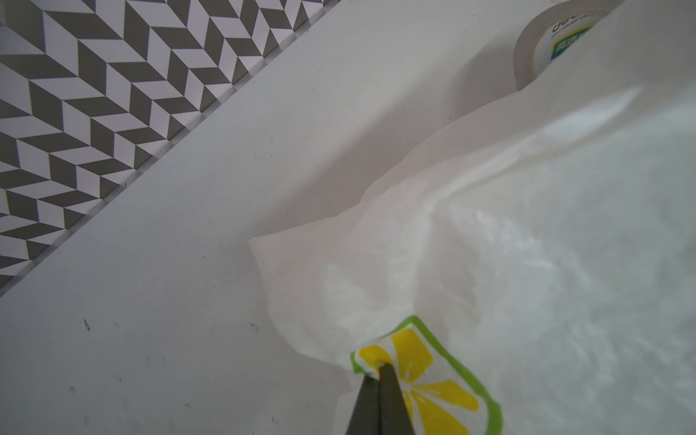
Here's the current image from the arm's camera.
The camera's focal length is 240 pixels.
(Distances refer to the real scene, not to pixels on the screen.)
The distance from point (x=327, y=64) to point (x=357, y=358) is 28.9 cm.
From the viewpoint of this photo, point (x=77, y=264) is 25.5 cm away.
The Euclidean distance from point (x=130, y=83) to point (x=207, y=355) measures 25.9 cm.
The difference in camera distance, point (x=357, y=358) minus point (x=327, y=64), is -18.7 cm.
